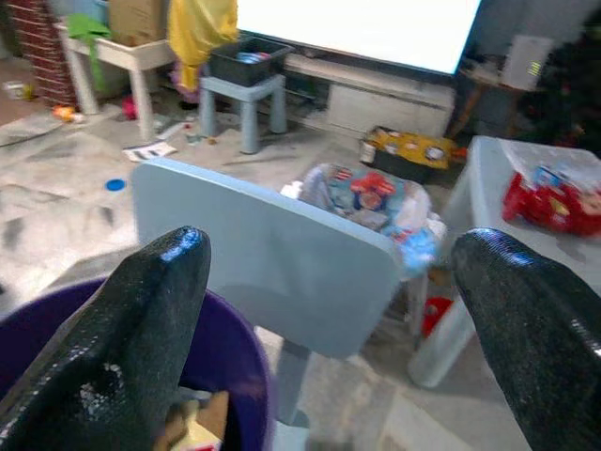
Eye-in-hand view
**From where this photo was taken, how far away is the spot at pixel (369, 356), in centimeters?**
approximately 91.2cm

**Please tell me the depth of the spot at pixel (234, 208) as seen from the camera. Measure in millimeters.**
approximately 413mm

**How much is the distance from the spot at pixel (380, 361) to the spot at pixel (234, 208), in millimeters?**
approximately 658mm

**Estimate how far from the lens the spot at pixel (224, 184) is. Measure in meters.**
approximately 0.411m

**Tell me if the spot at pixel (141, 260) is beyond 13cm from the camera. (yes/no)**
no

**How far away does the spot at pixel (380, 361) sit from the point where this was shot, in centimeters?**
approximately 90.6cm

